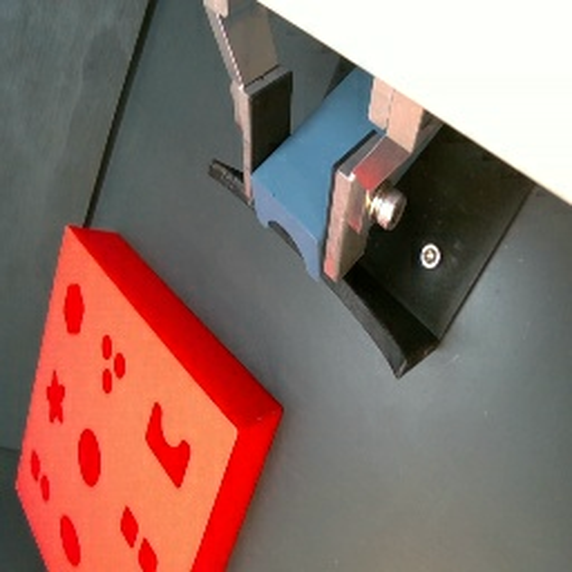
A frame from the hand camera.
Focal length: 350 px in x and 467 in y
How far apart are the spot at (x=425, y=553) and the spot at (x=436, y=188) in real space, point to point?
14.9 cm
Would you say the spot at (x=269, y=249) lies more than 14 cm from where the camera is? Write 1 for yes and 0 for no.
1
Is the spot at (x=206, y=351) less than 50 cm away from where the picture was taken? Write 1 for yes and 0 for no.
1
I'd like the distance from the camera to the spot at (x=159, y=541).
23.6 cm
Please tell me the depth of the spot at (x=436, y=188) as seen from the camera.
18.3 cm
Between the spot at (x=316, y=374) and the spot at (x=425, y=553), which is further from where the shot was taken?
the spot at (x=316, y=374)
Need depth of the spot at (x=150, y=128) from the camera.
32.5 cm
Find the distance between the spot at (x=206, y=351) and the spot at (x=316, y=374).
8.0 cm
